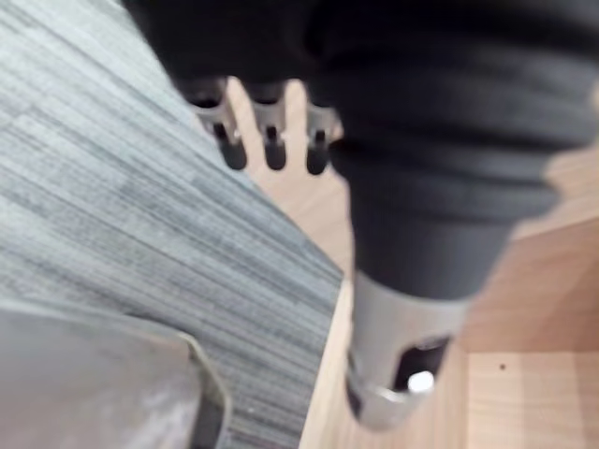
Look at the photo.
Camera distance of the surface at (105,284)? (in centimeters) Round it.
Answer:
36 centimeters
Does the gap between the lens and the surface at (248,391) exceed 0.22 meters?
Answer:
yes
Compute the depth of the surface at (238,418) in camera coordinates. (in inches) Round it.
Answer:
16 inches
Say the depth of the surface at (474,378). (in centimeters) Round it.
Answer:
60 centimeters
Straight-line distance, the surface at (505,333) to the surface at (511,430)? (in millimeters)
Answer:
184 millimeters
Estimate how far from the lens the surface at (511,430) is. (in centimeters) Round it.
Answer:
51 centimeters
